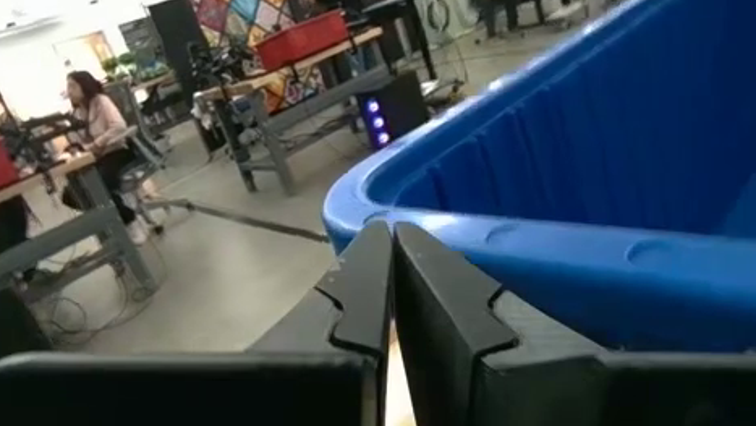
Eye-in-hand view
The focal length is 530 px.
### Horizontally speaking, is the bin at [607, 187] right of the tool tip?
yes

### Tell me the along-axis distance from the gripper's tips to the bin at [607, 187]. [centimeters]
Something like 18.9cm.

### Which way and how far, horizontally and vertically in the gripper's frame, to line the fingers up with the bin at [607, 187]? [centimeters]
Shift 14.1cm to the right and 6.6cm down.

